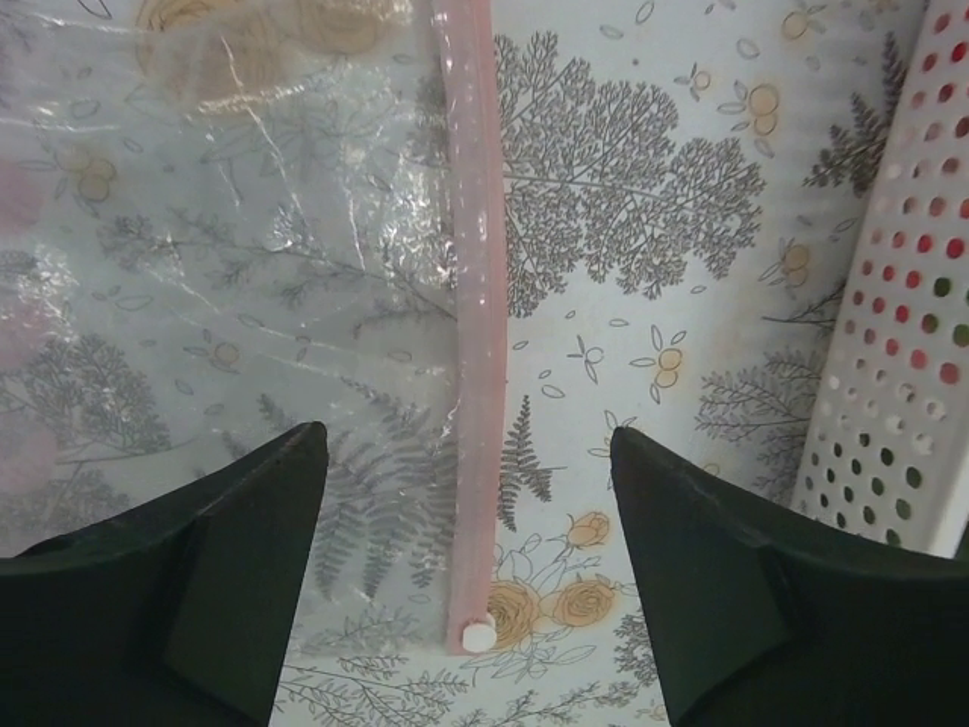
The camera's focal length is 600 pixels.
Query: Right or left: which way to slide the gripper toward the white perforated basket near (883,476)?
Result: I'm going with right.
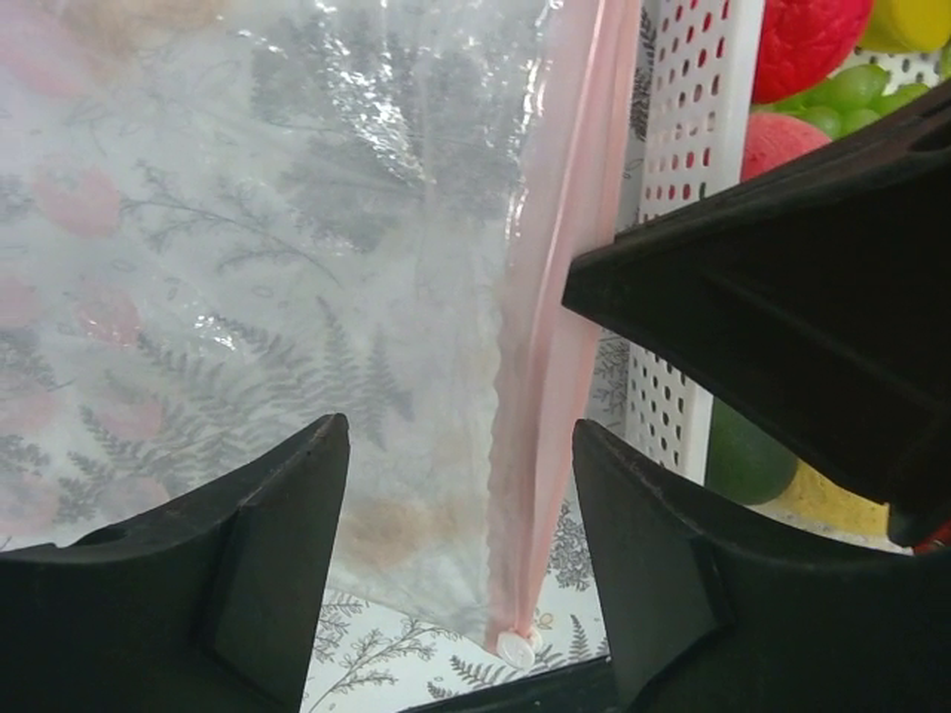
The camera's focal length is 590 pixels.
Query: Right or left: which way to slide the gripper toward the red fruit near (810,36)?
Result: I'm going with right.
